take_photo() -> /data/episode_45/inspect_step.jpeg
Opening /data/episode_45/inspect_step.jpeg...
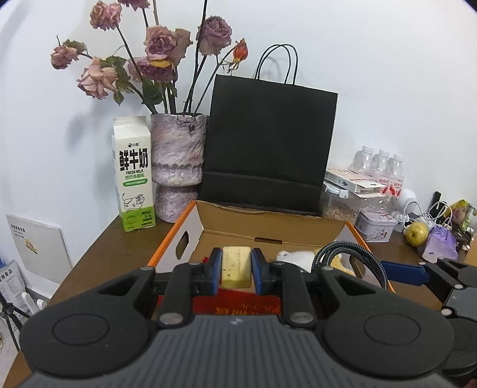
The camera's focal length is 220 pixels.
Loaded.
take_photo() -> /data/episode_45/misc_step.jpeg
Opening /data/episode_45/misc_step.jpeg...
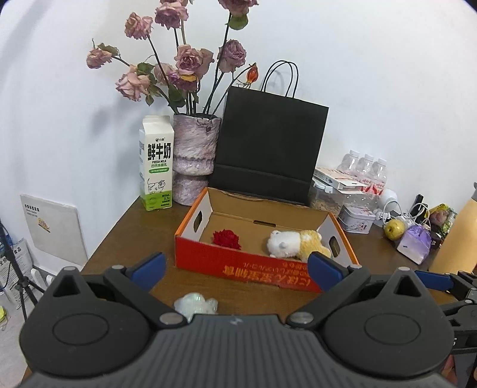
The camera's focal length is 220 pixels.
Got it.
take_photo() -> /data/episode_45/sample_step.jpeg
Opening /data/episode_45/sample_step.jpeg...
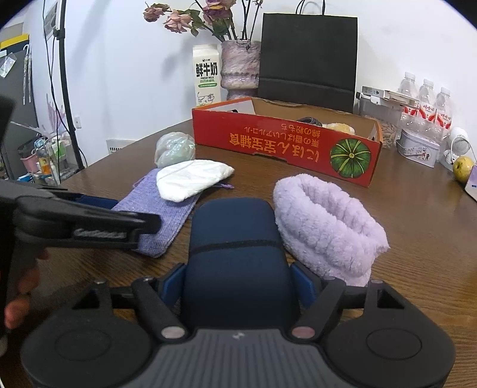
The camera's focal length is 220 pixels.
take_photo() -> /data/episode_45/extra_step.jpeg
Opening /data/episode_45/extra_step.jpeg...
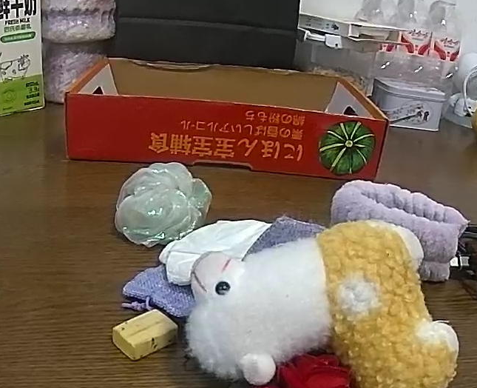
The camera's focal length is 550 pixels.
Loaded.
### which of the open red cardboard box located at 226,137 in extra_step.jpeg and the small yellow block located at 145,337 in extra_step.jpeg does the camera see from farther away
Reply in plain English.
The open red cardboard box.

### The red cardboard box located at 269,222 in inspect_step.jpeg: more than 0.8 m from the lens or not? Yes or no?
no

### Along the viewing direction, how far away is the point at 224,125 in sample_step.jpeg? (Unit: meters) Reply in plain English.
Depth: 0.354 m.

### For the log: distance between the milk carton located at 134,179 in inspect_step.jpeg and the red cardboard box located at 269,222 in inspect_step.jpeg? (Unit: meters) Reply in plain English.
Approximately 0.283 m.

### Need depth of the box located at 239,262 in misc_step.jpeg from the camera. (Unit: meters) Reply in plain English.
Roughly 0.352 m from the viewpoint.

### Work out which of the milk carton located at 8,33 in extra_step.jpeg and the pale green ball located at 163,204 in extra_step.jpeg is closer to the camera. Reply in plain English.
The pale green ball is nearer.

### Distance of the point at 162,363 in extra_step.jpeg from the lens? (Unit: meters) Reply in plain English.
It's 0.288 m away.

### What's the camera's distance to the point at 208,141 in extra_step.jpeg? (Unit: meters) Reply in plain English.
0.551 m.

